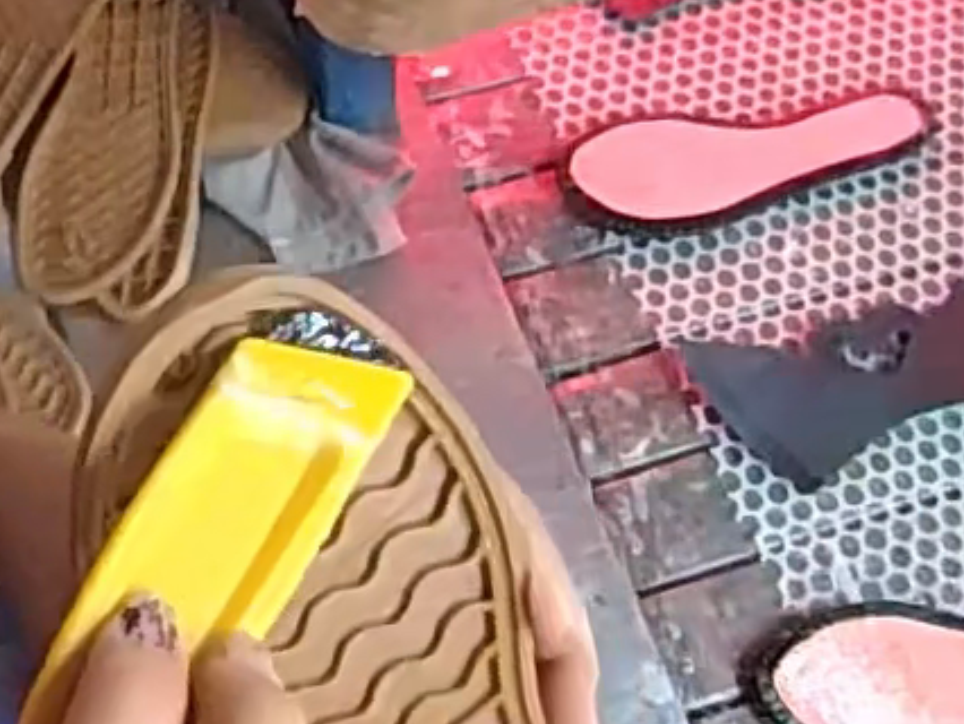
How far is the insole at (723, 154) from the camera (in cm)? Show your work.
Opposite edges: (565, 174), (926, 134)
Actual span ≈ 21.9 cm
Span in the image = √((926 - 565)² + (174 - 134)²) = 363 px
Focal length ≈ 1310 px
Distance from the camera = focal length · actual span / span in the image = 1310 · 21.9 / 363 = 79.0 cm
